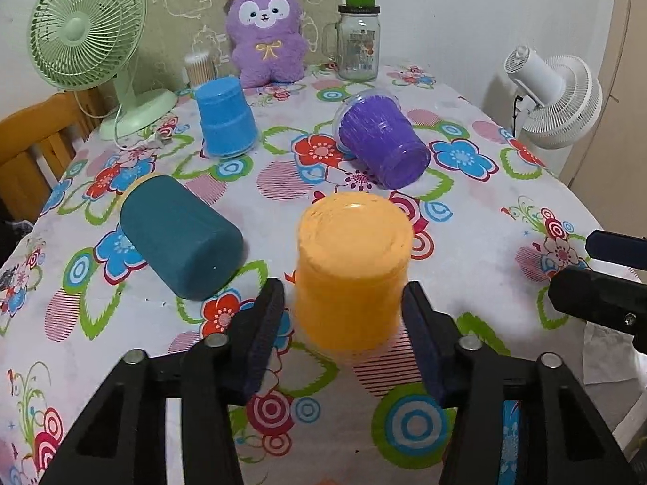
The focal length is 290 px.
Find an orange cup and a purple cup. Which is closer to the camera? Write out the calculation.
Orange cup: at (352, 277), depth ≈ 11.3 cm
Purple cup: at (381, 138), depth ≈ 24.5 cm
Compare the depths: 11.3 < 24.5
Closer to the camera: orange cup
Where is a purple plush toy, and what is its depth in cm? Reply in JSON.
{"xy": [267, 30], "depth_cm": 41.4}
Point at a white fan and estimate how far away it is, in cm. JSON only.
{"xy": [556, 99], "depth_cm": 54.0}
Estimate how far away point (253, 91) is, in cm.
46.4
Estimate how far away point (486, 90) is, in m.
0.726
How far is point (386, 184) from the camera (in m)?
0.260
